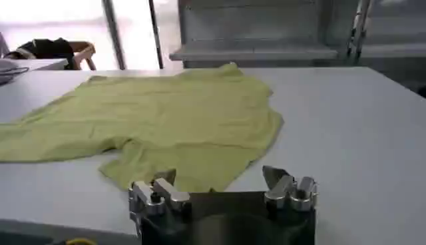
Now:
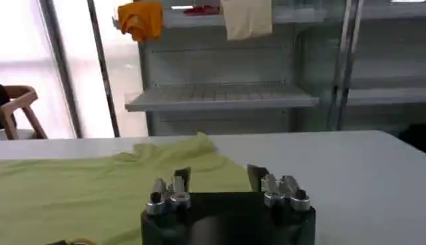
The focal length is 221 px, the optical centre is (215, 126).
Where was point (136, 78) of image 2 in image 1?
[174, 34]
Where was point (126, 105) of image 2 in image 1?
[170, 55]
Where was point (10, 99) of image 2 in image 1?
[75, 53]
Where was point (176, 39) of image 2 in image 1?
out of view
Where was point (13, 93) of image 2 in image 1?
[75, 47]
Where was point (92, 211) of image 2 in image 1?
[173, 95]
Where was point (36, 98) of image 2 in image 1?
[94, 51]
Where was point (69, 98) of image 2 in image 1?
[118, 52]
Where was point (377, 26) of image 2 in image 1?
out of view
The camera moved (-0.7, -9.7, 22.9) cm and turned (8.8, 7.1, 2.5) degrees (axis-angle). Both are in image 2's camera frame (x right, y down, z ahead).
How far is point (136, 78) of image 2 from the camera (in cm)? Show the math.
Match in image 1: (174, 34)
Lens distortion: small
With the camera's turn undone = (174, 34) rotated by (-8.8, -7.1, -2.5) degrees = (144, 72)
Shift in x = 144 - 136 = 8 px, too small to triangulate
Depth by eye ≈ 157.6 cm
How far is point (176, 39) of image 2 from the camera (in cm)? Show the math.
Match in image 1: out of view, so can't triangulate
Depth by eye ≈ 128.3 cm
